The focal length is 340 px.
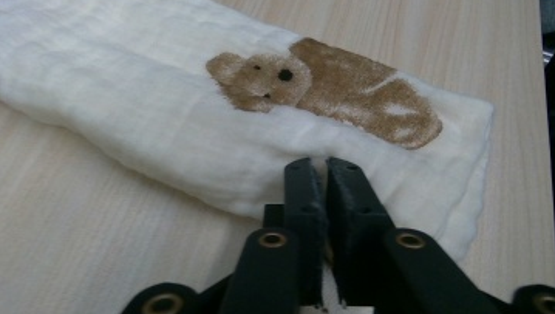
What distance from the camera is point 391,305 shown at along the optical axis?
0.211ft

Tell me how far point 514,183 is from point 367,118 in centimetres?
7.3

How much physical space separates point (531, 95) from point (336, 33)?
94 millimetres

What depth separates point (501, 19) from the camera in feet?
0.555

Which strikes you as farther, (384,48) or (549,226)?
(384,48)

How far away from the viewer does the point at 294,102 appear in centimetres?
10.7

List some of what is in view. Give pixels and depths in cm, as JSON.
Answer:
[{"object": "cloth", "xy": [116, 79], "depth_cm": 10.2}]

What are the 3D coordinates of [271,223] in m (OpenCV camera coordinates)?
(-0.001, 0.016, 0.083)

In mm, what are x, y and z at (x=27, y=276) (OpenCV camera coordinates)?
(-76, 36, 104)

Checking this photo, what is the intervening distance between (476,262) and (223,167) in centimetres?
9.2

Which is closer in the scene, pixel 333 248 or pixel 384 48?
pixel 333 248

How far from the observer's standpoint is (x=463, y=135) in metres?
0.110

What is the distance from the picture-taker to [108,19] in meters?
0.120

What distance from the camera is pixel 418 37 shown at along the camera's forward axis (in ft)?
0.520

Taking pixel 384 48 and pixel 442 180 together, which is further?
pixel 384 48

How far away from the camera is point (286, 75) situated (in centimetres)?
11.3

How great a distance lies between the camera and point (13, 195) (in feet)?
0.373

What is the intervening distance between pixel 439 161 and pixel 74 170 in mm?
122
